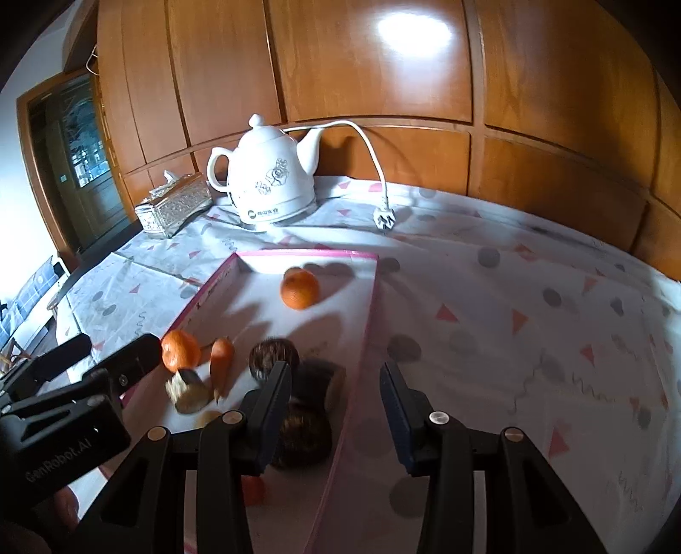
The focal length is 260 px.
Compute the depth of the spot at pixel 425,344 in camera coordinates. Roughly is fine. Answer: Approximately 9 inches.
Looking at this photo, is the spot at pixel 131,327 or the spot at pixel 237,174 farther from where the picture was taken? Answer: The spot at pixel 237,174, I'd say.
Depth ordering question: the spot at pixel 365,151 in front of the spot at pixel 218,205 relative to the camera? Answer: Yes
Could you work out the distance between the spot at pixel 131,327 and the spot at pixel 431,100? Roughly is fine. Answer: About 23 inches.
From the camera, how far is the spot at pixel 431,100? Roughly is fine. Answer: That's 13 inches.
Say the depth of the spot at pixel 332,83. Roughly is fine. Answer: Roughly 14 inches.
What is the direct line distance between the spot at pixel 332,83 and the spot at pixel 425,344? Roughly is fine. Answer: Estimated: 18 inches.
